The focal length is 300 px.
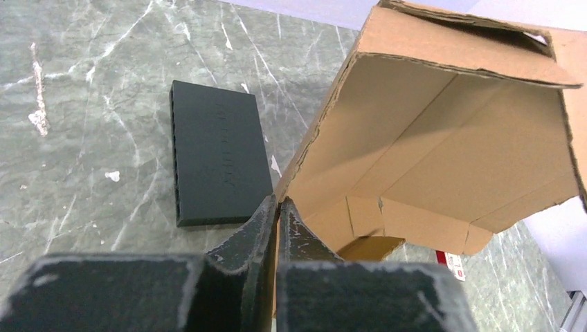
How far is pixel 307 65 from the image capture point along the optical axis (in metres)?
0.509

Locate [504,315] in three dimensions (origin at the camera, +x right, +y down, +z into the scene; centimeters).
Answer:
(35.1, 24.4, 48.9)

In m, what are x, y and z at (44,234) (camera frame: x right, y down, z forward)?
(-0.195, 0.053, 0.232)

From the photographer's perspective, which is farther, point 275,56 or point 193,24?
point 275,56

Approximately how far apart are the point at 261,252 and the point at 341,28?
0.643 m

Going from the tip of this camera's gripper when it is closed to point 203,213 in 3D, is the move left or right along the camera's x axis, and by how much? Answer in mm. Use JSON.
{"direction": "left", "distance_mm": 78}

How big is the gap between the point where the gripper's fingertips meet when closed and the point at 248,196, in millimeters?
168

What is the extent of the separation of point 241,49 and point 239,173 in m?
0.220

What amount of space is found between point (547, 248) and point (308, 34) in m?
0.724

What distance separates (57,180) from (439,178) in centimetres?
39.1

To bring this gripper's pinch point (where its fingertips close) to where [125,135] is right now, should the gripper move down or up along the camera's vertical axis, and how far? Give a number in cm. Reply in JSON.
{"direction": "up", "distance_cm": 5.0}

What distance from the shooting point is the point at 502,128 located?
0.885ft

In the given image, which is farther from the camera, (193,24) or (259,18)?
(259,18)

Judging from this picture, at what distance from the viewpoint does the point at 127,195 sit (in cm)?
27.5

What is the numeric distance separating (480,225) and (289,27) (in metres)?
0.458

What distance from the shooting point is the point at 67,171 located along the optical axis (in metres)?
0.259

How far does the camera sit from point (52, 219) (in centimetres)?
23.9

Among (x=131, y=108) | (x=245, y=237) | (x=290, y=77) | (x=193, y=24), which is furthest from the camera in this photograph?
(x=290, y=77)

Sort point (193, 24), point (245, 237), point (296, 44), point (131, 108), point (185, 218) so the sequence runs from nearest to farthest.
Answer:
point (245, 237) < point (185, 218) < point (131, 108) < point (193, 24) < point (296, 44)

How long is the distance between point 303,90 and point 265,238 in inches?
16.09

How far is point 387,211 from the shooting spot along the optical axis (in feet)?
1.378

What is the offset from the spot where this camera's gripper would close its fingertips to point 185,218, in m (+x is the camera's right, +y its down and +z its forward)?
(-0.091, 0.028, 0.121)

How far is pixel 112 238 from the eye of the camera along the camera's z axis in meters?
0.255

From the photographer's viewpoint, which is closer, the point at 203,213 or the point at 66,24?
the point at 203,213

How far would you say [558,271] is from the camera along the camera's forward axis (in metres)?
0.677

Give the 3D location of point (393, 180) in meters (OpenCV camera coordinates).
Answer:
(0.126, 0.015, 0.374)

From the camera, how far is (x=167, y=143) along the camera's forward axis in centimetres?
31.8
